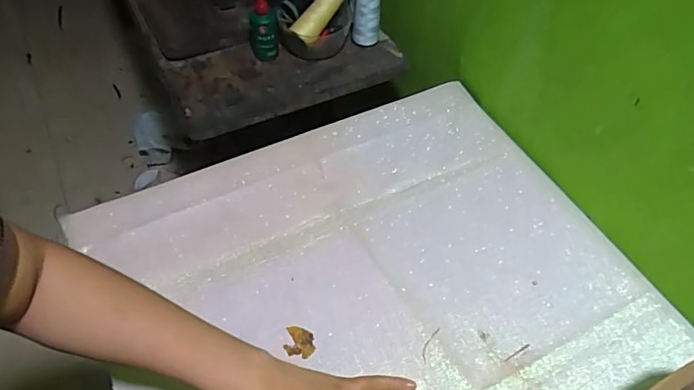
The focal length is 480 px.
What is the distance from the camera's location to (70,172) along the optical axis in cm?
165.3

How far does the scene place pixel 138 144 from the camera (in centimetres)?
155.4

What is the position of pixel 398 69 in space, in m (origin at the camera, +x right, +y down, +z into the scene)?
(0.086, -0.210, 0.825)

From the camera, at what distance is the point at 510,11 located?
64.8 cm

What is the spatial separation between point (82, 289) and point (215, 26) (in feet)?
2.045

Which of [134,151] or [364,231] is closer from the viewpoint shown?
[364,231]

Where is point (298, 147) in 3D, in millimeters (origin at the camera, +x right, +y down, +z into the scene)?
(-69, -66, 687)

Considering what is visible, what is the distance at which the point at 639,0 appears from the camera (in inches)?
18.88

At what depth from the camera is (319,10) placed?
0.794 meters

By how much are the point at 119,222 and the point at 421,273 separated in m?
0.390

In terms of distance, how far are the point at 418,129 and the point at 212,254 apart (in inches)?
13.42

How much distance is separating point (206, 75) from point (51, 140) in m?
1.160

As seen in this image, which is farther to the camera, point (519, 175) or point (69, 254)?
point (519, 175)

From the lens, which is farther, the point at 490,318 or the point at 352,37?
the point at 352,37

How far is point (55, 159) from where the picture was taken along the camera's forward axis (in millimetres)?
1651

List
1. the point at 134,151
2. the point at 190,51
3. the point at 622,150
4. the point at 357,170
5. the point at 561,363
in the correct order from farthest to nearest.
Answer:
1. the point at 134,151
2. the point at 190,51
3. the point at 357,170
4. the point at 622,150
5. the point at 561,363

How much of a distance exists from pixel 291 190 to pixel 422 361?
10.87 inches

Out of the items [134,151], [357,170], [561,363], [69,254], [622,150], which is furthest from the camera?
[134,151]

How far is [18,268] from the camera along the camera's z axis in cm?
30.0

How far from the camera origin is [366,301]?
1.839 ft

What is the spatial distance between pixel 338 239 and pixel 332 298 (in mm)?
82

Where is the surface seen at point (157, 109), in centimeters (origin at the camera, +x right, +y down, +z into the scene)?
(-59.5, -26.5, 152.9)

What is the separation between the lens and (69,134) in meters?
1.683
